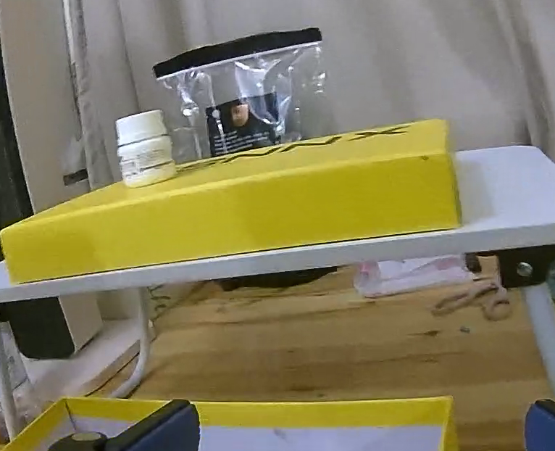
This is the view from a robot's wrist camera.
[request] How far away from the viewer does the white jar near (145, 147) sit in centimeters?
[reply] 36.4
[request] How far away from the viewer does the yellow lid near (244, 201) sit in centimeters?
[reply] 27.1
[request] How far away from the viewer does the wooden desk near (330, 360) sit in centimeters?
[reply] 58.7
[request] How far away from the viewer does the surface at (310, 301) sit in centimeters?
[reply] 77.8
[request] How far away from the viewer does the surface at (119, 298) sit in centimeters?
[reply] 80.4
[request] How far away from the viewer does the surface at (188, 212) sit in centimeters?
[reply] 28.2
